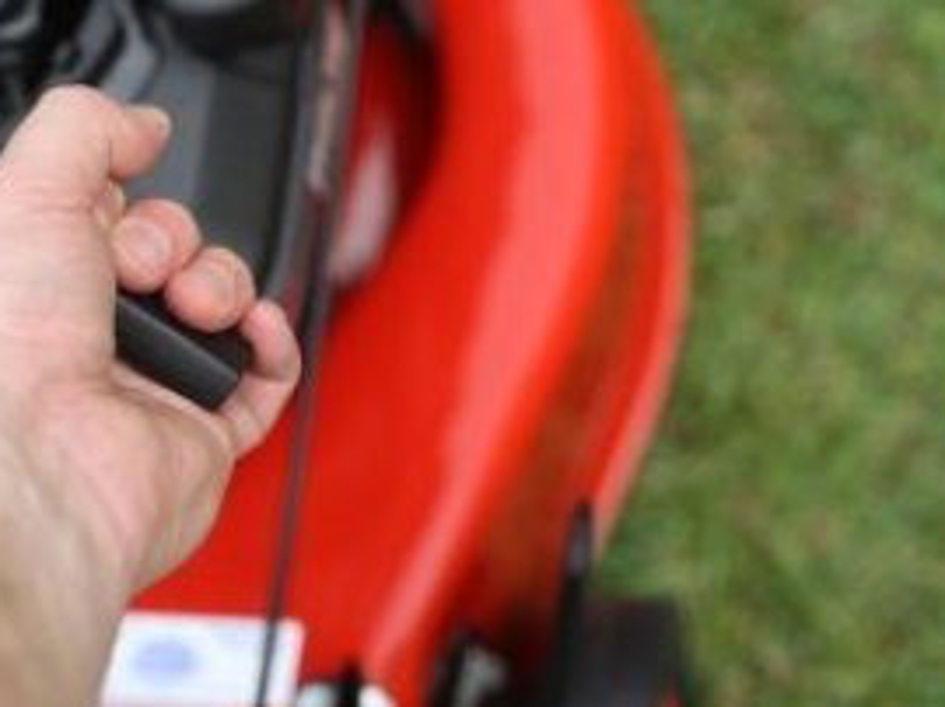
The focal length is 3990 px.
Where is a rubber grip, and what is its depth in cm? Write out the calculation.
Position in the image: (180, 351)
Opposite edges: (117, 316), (236, 383)
Apparent size = sqrt((236 - 117)**2 + (383 - 316)**2) = 137 px
Physical size ~ 4.2 cm
Distance from the camera = focal length * physical size / apparent size = 3990 * 4.2 / 137 = 122.3 cm
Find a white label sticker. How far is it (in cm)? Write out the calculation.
Position in the image: (201, 663)
Opposite edges: (110, 663), (295, 663)
Apparent size = 295 - 110 = 185 px
Physical size ~ 6.8 cm
Distance from the camera = focal length * physical size / apparent size = 3990 * 6.8 / 185 = 146.7 cm
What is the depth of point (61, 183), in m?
1.17
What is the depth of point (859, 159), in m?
1.82
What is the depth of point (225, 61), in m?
1.40
